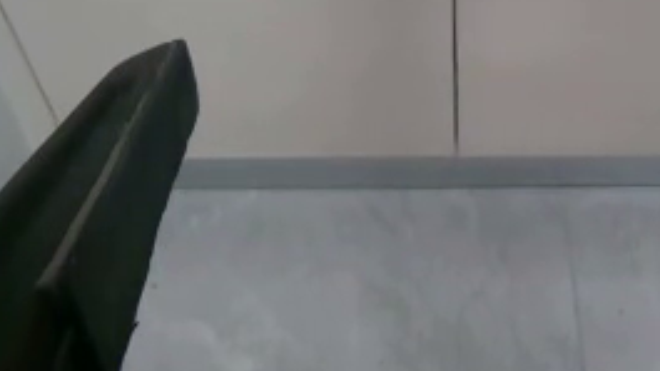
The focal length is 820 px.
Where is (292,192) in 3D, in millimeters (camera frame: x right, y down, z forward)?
(-41, 6, 1019)

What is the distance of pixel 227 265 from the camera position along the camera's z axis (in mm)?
969

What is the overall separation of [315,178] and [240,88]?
0.678ft

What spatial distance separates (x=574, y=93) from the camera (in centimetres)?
79.7

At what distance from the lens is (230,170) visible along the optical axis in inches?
39.69

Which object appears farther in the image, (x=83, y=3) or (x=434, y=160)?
(x=434, y=160)

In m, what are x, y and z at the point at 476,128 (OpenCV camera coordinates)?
(0.158, -0.062, 0.849)

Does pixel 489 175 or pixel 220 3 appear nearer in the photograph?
pixel 220 3

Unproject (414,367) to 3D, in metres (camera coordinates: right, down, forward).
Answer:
(0.092, 0.187, 0.864)

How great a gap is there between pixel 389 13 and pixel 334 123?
158 mm

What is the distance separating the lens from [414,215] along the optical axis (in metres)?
0.978

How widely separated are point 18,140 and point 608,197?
661mm

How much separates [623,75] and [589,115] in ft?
0.209

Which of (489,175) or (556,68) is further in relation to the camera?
(489,175)

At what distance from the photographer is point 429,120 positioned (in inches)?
33.28

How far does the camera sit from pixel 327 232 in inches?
38.59

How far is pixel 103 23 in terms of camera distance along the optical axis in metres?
0.779

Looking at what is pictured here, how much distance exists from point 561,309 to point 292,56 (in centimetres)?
39.9

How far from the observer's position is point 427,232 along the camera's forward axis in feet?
3.156

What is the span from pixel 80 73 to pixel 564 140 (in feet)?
1.633

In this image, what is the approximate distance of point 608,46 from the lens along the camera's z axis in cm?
74.3
